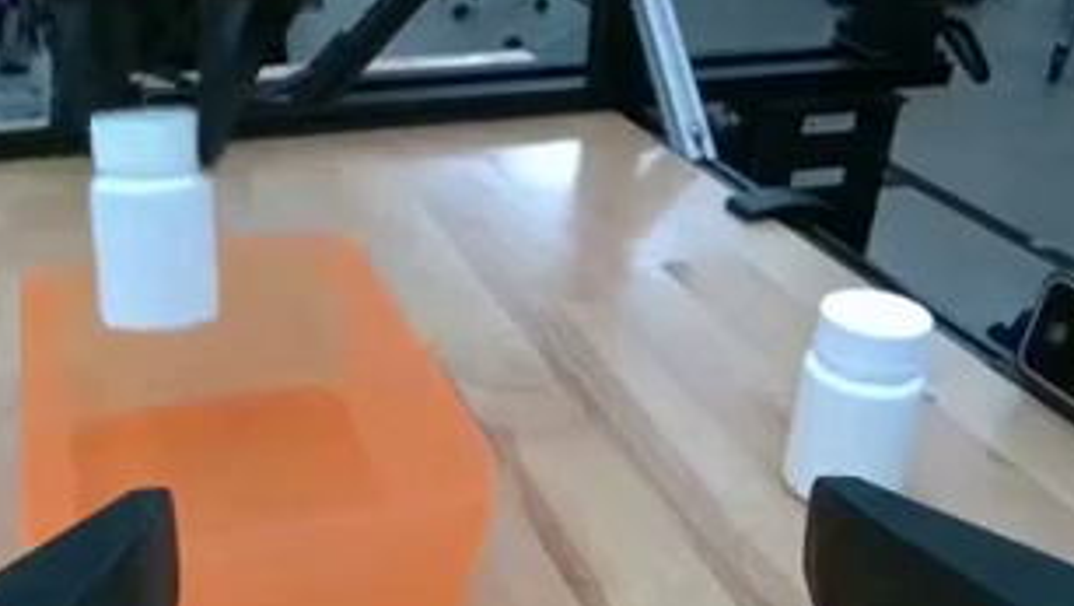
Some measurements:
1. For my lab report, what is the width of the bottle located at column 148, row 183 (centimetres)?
~4 centimetres.
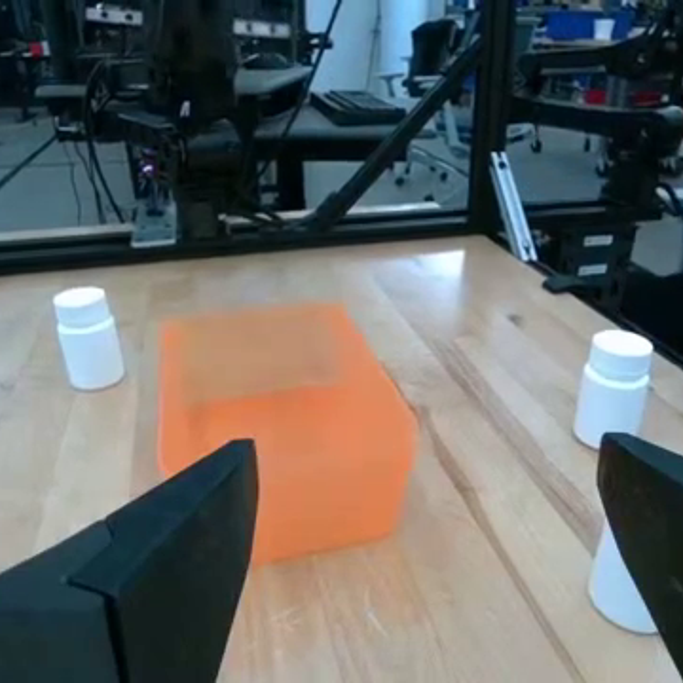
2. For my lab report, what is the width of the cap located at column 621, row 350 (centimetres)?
~4 centimetres.
